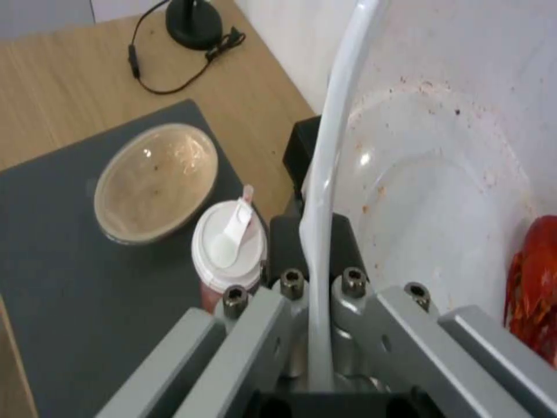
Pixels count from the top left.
### The beige bowl — how wide is it in reality? [cm]
Approximately 14.8 cm

